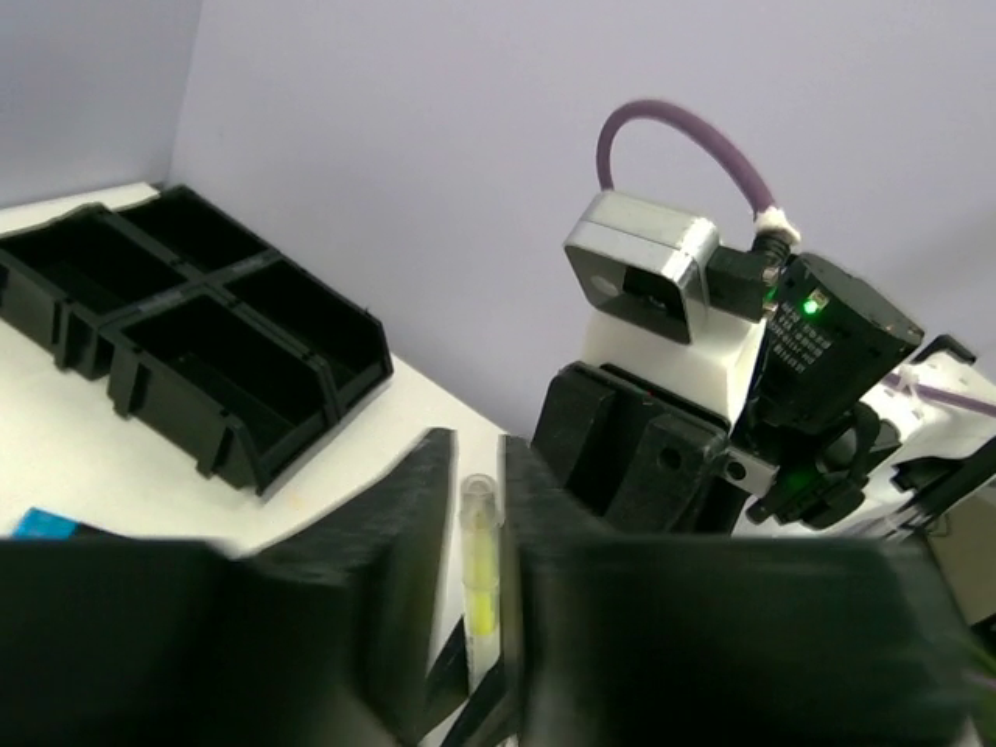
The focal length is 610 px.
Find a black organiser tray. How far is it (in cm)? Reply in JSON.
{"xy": [226, 349], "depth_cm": 60.0}
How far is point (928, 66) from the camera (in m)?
0.523
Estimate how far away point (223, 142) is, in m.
0.779
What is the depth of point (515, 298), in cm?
74.5
